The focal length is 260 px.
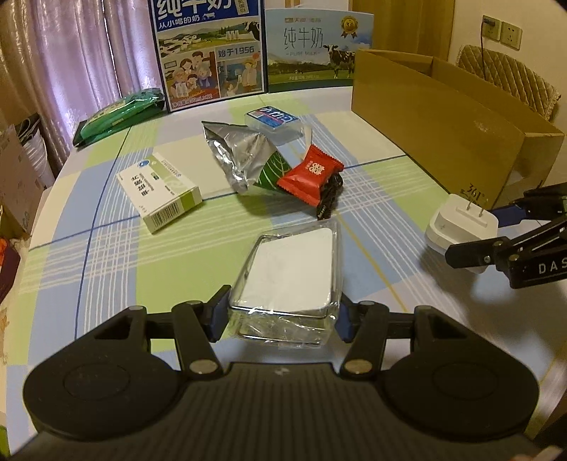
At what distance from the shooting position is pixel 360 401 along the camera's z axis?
1.87 inches

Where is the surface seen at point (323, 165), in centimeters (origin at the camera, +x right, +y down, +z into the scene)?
(4.4, -6.6, 27.5)

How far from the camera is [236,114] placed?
46.7cm

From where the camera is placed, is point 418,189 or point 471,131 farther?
point 418,189

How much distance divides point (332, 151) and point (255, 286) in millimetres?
279

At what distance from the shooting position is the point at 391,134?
0.380m

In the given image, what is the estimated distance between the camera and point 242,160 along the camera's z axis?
0.945ft

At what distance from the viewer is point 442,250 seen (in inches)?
7.06

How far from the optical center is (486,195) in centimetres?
23.7

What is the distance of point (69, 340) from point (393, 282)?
30.8 centimetres

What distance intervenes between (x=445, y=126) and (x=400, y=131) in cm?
9.6

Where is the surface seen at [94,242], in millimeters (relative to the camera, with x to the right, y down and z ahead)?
(-221, 18, 256)

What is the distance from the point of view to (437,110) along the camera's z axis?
268 mm

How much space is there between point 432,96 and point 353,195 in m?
0.171

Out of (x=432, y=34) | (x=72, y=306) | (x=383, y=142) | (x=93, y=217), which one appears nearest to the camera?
(x=72, y=306)

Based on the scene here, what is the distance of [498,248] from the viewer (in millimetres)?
127

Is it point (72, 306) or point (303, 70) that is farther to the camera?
point (303, 70)

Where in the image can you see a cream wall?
(532, 21)

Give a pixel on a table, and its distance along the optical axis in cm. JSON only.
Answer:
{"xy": [117, 279], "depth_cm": 22.2}
